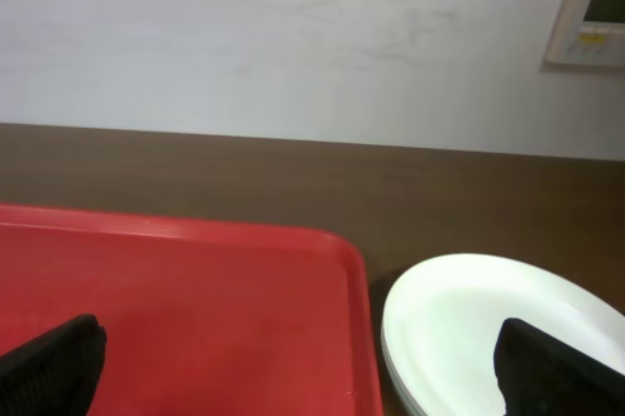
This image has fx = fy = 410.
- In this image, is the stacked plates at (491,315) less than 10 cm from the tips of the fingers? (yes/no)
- No
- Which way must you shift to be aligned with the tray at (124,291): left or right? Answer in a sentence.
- The tray at (124,291) is positioned to the gripper's left.
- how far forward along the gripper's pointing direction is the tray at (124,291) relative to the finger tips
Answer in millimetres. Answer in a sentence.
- The along-axis distance from the fingertips to the tray at (124,291) works out to 195 mm.
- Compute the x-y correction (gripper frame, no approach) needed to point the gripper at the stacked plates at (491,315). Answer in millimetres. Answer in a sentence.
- To center the stacked plates at (491,315) on the tool axis, the gripper moves 153 mm to the right and 157 mm down.
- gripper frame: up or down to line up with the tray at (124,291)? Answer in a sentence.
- In the gripper's own frame, pointing straight at the tray at (124,291) requires the gripper to move down.
